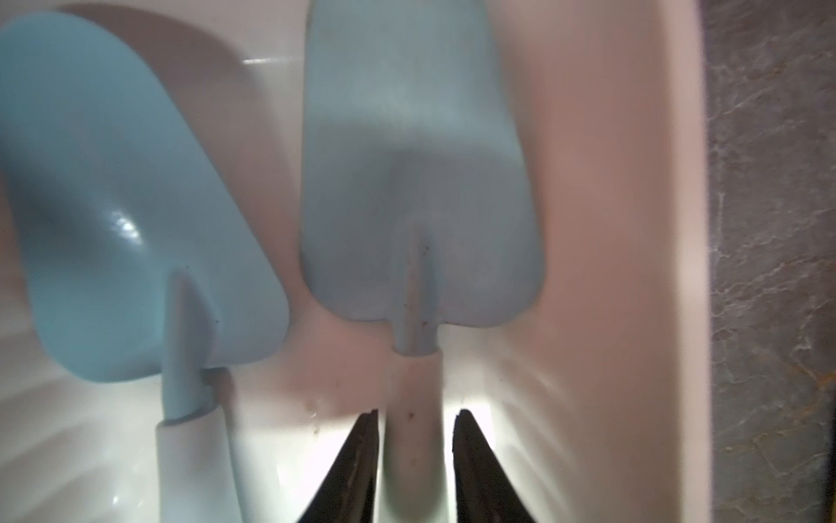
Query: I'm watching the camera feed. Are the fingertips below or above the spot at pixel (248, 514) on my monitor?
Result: In the photo, the fingertips are above the spot at pixel (248, 514).
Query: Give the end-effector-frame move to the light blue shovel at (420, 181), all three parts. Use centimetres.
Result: Shift 0.2cm to the right, 6.6cm up and 3.3cm forward.
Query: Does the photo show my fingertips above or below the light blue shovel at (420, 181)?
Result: The fingertips appear below the light blue shovel at (420, 181) in the photo.
